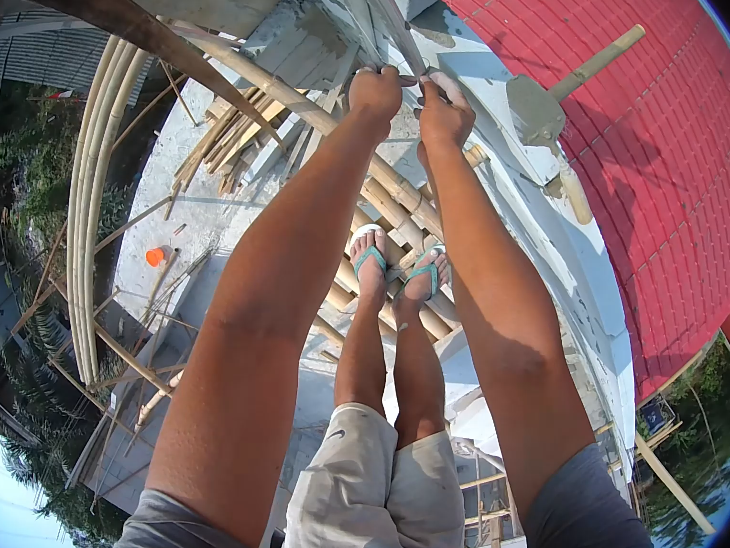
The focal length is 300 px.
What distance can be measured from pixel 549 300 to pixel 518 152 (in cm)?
27.9

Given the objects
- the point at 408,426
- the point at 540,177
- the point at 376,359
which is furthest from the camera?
the point at 376,359

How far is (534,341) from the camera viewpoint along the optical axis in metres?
0.228

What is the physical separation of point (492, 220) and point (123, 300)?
14.836 ft

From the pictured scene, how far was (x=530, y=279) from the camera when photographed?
0.255 meters

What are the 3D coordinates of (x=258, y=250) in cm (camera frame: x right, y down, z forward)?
(-7.7, -1.7, 20.1)

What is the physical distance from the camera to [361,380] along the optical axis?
558 mm

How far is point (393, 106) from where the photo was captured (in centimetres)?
31.4

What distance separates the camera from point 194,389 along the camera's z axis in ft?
0.471

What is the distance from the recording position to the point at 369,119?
0.286 meters

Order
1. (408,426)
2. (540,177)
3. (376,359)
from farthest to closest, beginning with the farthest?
(376,359)
(408,426)
(540,177)

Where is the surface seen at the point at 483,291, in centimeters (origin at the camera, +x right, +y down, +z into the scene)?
(11.3, 1.6, 26.4)

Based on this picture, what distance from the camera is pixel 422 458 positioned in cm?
44.5

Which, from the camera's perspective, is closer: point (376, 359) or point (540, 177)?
point (540, 177)

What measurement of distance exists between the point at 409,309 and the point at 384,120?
59.7cm

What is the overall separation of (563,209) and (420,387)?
1.476 feet

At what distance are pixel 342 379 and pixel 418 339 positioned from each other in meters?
0.240

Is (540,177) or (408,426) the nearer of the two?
(540,177)

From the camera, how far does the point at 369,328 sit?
71.4 cm

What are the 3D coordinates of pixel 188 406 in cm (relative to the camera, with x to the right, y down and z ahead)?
(-10.1, 7.7, 13.6)

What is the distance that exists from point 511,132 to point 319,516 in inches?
25.96

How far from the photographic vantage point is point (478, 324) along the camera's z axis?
0.268m

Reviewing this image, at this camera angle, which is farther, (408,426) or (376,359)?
(376,359)
